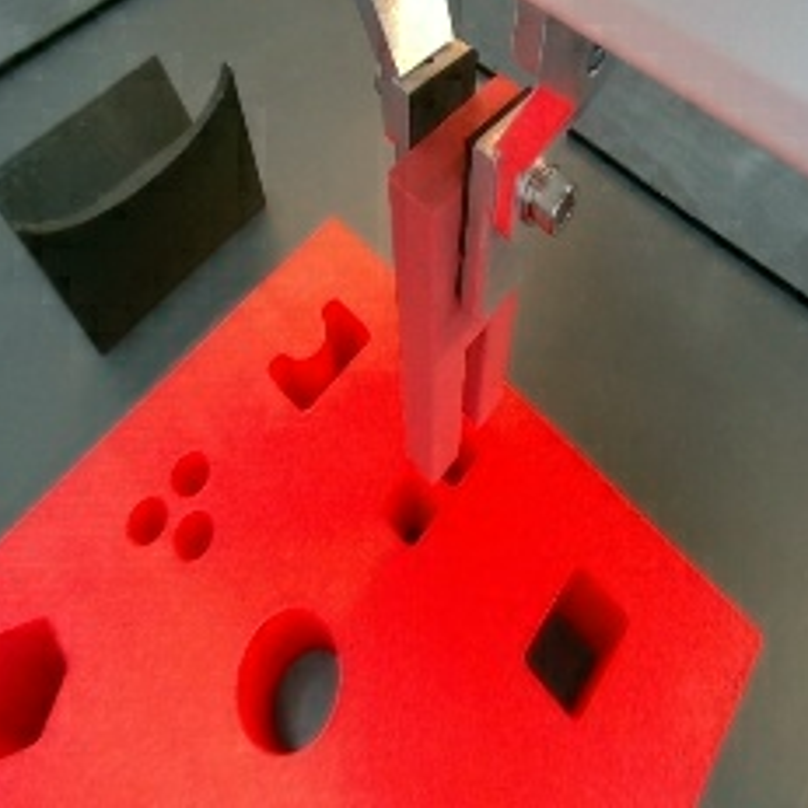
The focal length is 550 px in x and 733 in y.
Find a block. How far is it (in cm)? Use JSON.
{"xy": [508, 627], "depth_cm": 19.4}
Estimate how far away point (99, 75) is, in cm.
41.1
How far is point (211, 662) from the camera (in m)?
0.19
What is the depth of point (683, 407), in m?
0.29
